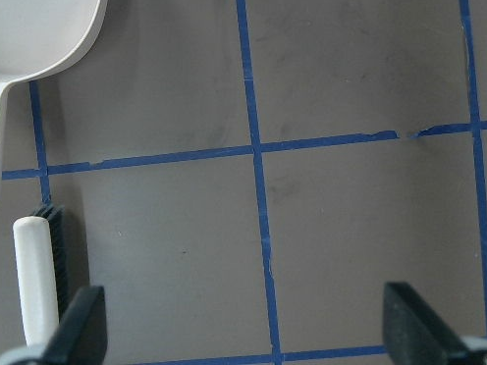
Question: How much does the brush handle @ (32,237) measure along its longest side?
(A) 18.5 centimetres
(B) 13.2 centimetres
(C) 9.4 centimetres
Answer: (B) 13.2 centimetres

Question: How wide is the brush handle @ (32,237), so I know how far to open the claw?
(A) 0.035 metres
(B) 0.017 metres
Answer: (A) 0.035 metres

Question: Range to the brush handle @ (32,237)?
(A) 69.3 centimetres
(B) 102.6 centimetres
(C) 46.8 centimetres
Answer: (C) 46.8 centimetres

